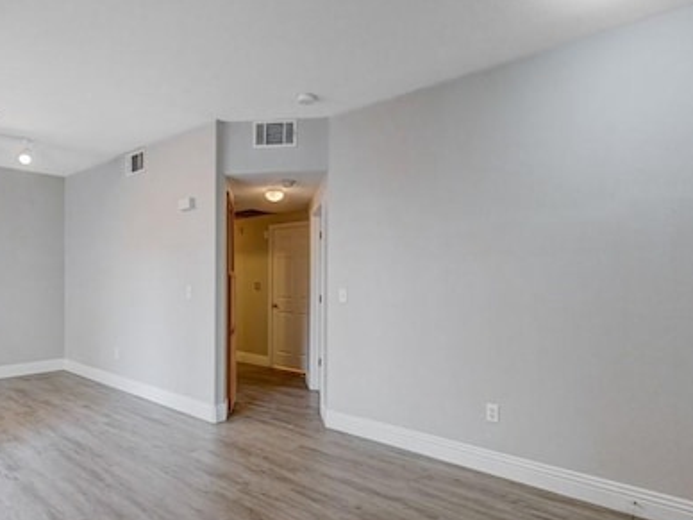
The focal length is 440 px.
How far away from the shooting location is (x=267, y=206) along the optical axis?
578 centimetres

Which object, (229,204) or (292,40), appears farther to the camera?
(229,204)

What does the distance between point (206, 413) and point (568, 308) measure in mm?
3061

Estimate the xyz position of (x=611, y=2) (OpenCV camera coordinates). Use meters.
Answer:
(1.34, -1.34, 2.73)

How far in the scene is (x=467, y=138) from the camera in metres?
3.45

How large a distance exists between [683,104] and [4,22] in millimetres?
3820

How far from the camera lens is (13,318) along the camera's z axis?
5.18 m

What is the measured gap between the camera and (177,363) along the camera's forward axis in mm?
4237

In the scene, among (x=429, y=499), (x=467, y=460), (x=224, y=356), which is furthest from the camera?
(x=224, y=356)

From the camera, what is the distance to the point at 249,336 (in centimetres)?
717

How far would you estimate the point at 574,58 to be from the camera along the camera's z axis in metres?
3.12

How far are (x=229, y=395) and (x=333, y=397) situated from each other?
3.50ft

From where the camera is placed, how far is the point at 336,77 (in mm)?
3320

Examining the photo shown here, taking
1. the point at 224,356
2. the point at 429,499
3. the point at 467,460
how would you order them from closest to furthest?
the point at 429,499, the point at 467,460, the point at 224,356

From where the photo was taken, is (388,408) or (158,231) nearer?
(388,408)

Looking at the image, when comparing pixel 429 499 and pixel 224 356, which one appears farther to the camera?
pixel 224 356

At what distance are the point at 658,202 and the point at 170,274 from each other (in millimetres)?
3897

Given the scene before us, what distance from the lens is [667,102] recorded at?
289 centimetres

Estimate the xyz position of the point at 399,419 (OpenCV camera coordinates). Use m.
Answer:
(0.38, 1.29, 3.59)

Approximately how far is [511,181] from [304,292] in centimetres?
375

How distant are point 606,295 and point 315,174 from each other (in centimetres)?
245

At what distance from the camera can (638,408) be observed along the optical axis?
9.32 feet

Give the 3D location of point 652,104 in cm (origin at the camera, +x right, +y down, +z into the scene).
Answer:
(166, -86, 292)
